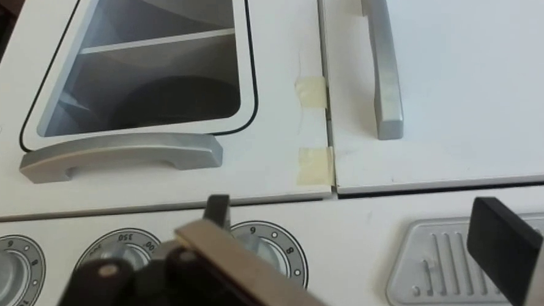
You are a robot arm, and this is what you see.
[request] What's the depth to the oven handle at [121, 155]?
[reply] about 25.0 centimetres
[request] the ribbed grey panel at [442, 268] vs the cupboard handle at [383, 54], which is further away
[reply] the cupboard handle
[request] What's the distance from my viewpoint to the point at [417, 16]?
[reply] about 28.4 centimetres
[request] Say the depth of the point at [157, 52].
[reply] about 34.8 centimetres
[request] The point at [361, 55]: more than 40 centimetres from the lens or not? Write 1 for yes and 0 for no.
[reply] 0
